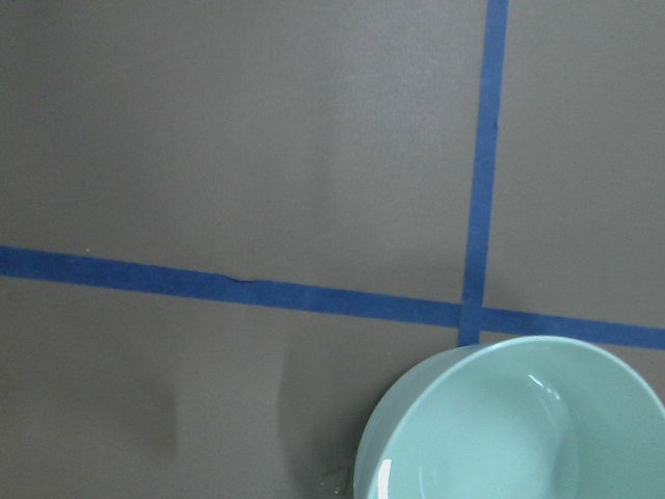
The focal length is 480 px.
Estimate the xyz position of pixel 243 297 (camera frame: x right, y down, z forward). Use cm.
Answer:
(-3.3, 1.7, 17.7)

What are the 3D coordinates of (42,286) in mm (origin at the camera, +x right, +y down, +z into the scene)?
(-98, 12, 162)

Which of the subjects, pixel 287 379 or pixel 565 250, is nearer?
pixel 287 379

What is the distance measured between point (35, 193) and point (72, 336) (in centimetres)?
5.0

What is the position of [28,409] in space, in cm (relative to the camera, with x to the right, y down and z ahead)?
(-10.1, 5.3, 16.0)

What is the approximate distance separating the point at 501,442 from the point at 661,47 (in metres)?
0.194

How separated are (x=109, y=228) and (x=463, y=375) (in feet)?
0.465

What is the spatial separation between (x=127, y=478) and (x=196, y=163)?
0.113m

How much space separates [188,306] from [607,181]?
0.608 feet

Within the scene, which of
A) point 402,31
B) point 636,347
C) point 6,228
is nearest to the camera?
point 6,228

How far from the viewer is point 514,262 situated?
0.664ft

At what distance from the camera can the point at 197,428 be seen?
17.2 cm

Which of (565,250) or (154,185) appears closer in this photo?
(154,185)

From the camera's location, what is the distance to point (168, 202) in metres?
0.172

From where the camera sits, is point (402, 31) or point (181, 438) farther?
point (402, 31)

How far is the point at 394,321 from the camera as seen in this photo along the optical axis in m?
0.190

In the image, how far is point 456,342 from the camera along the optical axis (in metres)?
0.195

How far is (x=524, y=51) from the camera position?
0.206 meters

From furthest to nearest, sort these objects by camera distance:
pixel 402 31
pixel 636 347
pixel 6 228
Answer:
pixel 636 347 → pixel 402 31 → pixel 6 228

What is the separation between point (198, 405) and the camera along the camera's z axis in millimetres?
172

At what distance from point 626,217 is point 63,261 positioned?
23.0cm

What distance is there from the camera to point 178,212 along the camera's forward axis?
0.566ft

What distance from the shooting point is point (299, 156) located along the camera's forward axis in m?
0.183
